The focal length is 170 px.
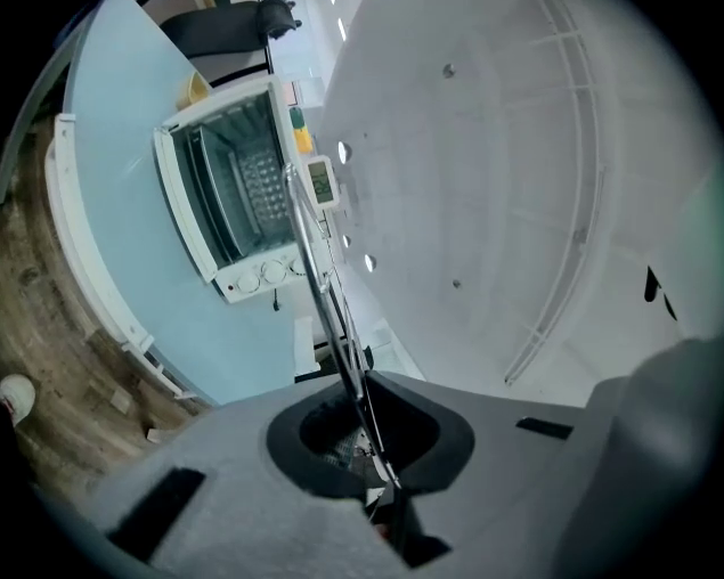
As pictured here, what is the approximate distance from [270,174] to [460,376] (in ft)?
13.118

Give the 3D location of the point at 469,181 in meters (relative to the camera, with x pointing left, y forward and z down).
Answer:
(-1.804, 2.337, -1.807)

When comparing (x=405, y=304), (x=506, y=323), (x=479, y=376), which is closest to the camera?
(x=506, y=323)

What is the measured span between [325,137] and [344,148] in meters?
2.850

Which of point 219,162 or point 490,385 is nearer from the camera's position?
point 219,162

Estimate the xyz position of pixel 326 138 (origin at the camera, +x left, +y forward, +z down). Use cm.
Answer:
(126.8, 492.2, -542.9)

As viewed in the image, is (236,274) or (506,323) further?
(506,323)

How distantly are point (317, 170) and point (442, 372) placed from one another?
3.842 metres

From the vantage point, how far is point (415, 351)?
143.58 inches

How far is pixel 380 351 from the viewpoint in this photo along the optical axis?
5523mm

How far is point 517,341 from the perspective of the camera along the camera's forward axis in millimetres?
2317

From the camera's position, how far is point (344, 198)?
20.509 feet

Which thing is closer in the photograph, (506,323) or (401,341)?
(506,323)

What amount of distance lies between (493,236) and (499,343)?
2.007 meters

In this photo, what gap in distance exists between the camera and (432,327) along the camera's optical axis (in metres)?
3.985

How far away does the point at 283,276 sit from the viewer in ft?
1.118

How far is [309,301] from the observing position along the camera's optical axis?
1.116 meters

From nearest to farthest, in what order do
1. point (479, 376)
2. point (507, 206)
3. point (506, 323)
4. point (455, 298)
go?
point (507, 206) < point (506, 323) < point (479, 376) < point (455, 298)

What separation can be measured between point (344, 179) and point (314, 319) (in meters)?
6.241

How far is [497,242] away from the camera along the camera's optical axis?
7.467 feet

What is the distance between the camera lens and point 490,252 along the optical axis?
246.7cm

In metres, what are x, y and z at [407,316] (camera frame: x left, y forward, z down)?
(-1.198, 4.427, 0.708)

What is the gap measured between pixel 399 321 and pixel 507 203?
3.427 meters
